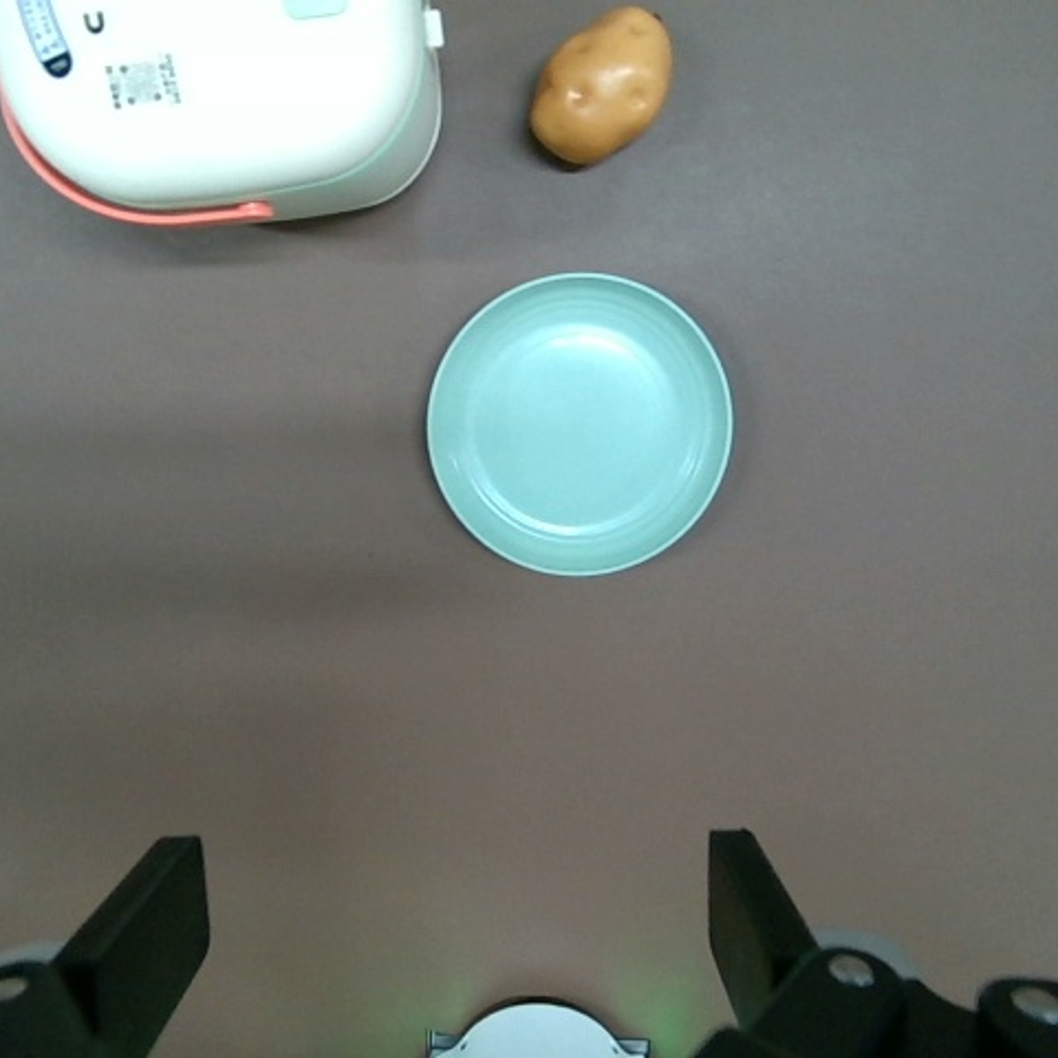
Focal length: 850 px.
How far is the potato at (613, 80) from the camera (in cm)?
47.5
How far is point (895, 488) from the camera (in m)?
0.589
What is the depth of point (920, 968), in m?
0.688
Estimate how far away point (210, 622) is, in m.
0.622
